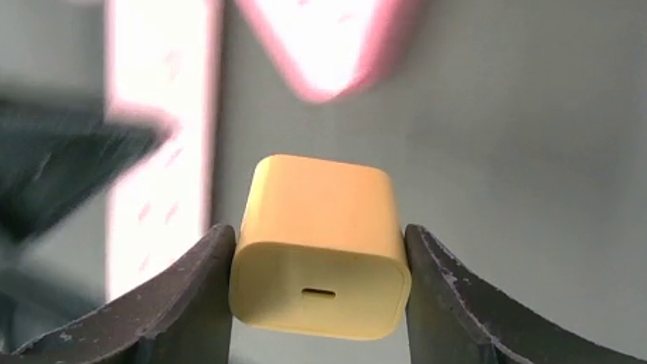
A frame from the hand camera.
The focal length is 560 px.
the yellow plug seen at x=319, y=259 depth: 5.0 inches.
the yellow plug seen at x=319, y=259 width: 1.5 inches.
